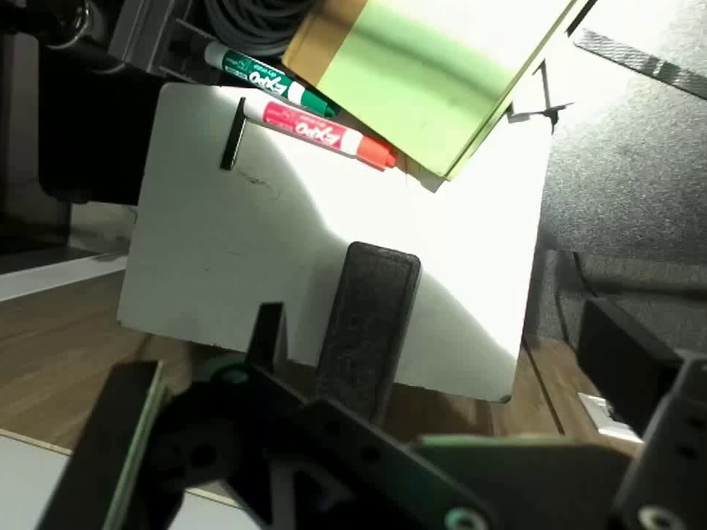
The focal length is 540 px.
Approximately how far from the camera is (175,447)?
110 millimetres

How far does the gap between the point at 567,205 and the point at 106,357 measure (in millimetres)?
631

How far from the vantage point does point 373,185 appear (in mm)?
390

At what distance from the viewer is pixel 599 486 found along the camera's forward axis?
0.086m

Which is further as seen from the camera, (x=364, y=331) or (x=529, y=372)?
(x=529, y=372)

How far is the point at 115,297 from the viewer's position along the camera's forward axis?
1.028m

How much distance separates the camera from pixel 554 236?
0.409m

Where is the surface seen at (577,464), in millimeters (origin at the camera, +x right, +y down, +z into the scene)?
(37, 33, 91)

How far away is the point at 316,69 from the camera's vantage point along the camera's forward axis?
373mm

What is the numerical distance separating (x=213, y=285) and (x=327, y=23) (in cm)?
20.6

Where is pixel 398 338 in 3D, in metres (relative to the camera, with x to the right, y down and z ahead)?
(0.029, 0.048, 0.350)

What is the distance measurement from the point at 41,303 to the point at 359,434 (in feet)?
3.282

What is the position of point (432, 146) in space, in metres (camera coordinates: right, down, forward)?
(0.051, -0.076, 0.348)

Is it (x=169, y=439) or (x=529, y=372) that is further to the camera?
(x=529, y=372)

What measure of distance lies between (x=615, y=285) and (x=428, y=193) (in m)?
0.960

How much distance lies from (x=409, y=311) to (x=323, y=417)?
10.74 inches

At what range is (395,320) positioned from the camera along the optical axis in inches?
13.87

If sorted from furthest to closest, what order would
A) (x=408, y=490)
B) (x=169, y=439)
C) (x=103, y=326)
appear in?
(x=103, y=326) > (x=169, y=439) > (x=408, y=490)

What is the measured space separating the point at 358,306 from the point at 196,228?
150 mm

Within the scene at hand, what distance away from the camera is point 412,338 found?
37.4 centimetres

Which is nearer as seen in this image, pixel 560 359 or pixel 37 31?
pixel 37 31

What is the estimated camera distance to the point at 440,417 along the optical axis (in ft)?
2.397

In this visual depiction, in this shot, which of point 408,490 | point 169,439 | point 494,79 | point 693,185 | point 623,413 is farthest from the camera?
point 693,185
